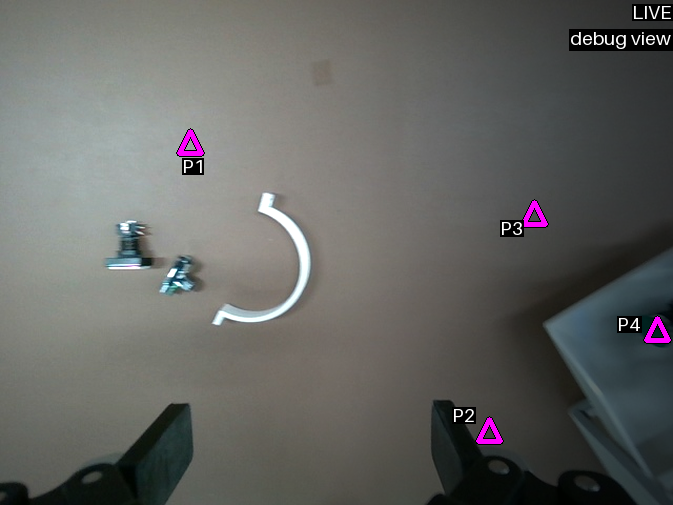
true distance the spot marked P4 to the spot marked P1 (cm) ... 63.2
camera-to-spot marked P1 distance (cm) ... 53.9
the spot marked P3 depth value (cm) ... 52.8
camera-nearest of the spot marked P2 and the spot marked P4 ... spot marked P4
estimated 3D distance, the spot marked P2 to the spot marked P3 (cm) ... 31.5
